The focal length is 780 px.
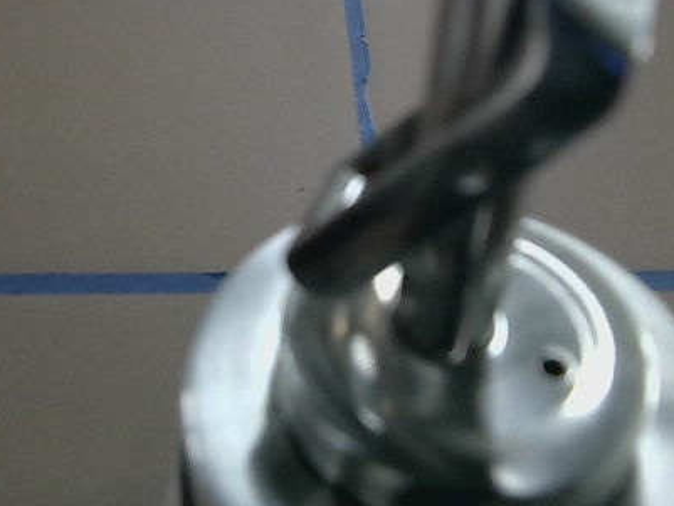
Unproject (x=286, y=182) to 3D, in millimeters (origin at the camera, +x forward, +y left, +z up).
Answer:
(334, 22, 31)

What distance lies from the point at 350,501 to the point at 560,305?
0.204 feet

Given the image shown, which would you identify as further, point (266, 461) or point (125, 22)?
point (125, 22)

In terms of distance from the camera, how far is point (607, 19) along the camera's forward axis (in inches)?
4.45

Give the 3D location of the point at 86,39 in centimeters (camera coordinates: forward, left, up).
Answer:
(40.0, 13.3, 11.3)

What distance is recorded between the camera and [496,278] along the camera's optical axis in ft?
0.498

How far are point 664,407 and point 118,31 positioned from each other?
334 mm

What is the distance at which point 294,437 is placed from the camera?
0.546 feet

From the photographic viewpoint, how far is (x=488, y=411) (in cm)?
15.5

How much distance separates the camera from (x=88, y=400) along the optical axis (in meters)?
0.256

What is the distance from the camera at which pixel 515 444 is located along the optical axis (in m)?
0.153

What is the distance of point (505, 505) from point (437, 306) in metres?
0.038

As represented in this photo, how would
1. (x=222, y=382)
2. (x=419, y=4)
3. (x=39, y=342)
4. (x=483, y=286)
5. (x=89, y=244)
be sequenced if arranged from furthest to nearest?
(x=419, y=4)
(x=89, y=244)
(x=39, y=342)
(x=222, y=382)
(x=483, y=286)

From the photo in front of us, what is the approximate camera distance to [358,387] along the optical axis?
0.521 feet

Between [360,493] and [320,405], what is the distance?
0.061 ft

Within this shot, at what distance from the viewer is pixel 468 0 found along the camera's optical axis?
12.3cm

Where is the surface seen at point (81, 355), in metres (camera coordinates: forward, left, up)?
(0.268, 0.088, -0.035)

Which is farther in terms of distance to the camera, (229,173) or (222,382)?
(229,173)

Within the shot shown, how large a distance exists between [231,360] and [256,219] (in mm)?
137

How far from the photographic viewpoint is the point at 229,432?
6.92 inches

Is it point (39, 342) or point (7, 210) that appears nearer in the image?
point (39, 342)

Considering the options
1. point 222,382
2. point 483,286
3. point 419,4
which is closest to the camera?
point 483,286
